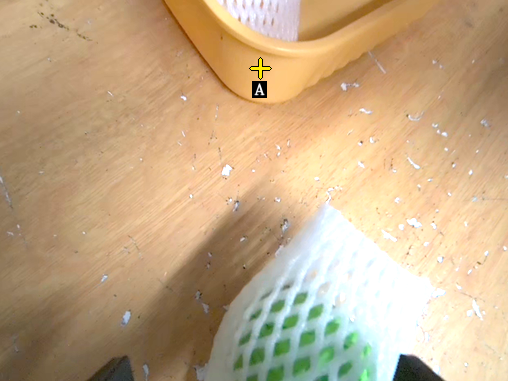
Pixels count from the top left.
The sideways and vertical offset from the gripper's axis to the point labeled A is 0.1 cm right and 8.7 cm up.
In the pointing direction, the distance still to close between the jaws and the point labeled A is 11.2 cm.
